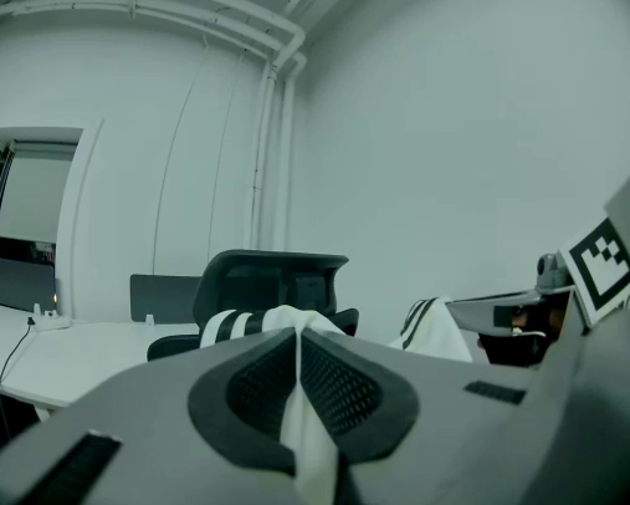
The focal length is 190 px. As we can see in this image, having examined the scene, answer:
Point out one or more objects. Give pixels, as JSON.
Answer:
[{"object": "chair", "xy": [272, 282]}]

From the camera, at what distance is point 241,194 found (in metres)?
1.112

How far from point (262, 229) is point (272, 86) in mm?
1193

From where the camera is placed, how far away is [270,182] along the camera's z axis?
4.103ft

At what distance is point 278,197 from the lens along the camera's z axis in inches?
48.23

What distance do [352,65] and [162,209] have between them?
1672 millimetres

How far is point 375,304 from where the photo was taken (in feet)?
3.107

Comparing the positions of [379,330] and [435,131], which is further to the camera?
[379,330]

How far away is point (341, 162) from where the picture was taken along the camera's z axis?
45.82 inches

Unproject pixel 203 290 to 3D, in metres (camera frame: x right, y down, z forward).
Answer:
(-0.197, 0.071, 0.299)

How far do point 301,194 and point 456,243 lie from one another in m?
1.092

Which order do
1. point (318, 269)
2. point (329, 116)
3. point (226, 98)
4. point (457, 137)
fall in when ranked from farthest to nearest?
1. point (329, 116)
2. point (226, 98)
3. point (457, 137)
4. point (318, 269)

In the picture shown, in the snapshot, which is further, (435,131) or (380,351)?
(435,131)

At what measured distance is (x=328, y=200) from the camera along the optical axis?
49.36 inches

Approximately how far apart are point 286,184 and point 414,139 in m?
0.849

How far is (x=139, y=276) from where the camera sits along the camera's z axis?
664 millimetres

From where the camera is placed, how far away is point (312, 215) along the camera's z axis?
4.559ft

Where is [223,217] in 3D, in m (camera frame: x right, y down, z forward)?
(-0.557, -0.211, 1.042)
